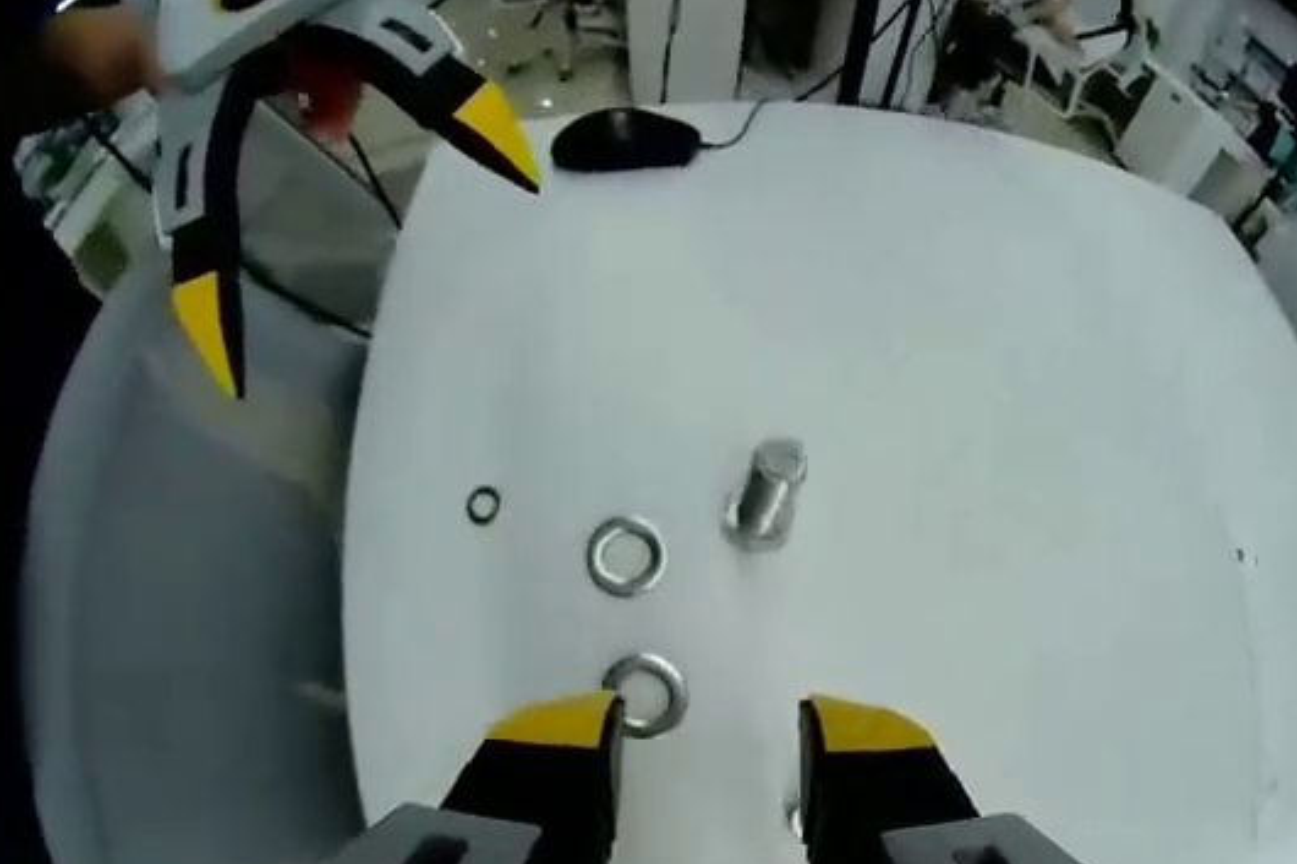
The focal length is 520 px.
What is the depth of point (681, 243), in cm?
30.2
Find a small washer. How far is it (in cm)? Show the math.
Position in the image: (617, 586)
Edges: (586, 556), (664, 556)
Size in the image = 664 - 586 = 78 px
True size ~ 3.5 cm
Depth = focal length * true size / size in the image = 520 * 3.5 / 78 = 23.3 cm
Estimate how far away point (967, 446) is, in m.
0.250
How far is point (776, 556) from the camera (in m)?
0.227
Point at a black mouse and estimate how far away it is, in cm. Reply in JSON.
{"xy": [625, 135], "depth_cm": 32.1}
